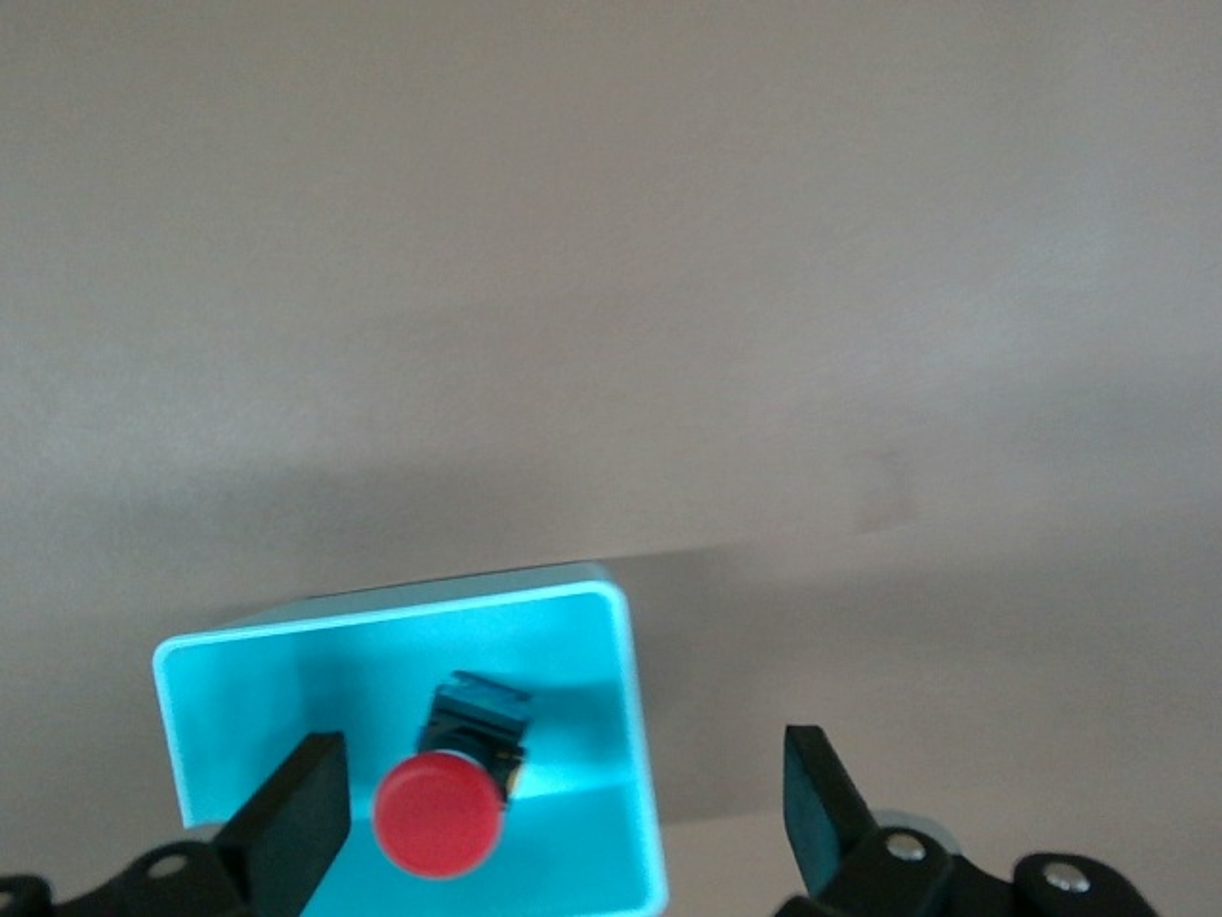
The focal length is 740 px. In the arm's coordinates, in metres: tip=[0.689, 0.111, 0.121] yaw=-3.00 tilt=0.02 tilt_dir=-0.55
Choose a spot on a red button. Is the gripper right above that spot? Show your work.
Red button: pixel (440, 810)
Going straight down, the gripper lands at: (596, 596)
Error right in the image: about -0.043 m
Error up in the image: about -0.039 m
Image right, in the arm's axes = (cos(yaw), sin(yaw)) = (cos(-3.00), sin(-3.00)) = (-0.990, -0.141)
Image up, in the arm's axes = (-sin(yaw), cos(yaw)) = (0.141, -0.990)
Move = error right * image right + error up * image up = -0.043 * (-0.990, -0.141) + (-0.039) * (0.141, -0.990) = (0.037, 0.045) m
New position = tip + move = (0.689, 0.111) + (0.037, 0.045) = (0.726, 0.156) m
Length of the move = sqrt(0.037^2 + 0.045^2) = 0.058 m
Lined up (within 0.02 m)? 0.058 >= 0.02, so no
